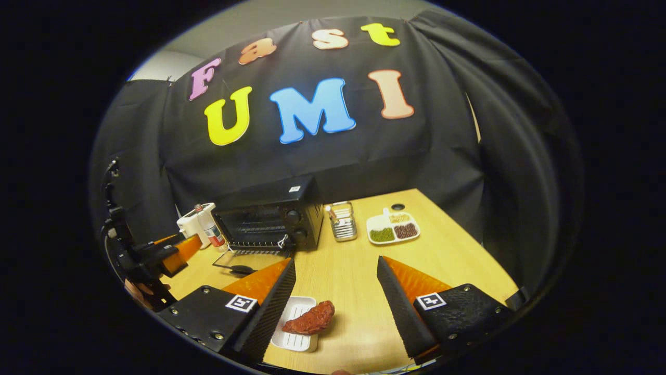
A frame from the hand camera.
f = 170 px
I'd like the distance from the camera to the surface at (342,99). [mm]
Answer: approximately 625 mm
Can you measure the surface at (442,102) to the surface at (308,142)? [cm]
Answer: approximately 68.1 cm
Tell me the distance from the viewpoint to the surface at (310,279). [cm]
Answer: approximately 34.3 cm
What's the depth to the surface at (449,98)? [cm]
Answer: approximately 54.1 cm
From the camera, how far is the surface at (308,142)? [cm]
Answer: approximately 69.8 cm
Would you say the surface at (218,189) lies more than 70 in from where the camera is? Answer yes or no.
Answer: no
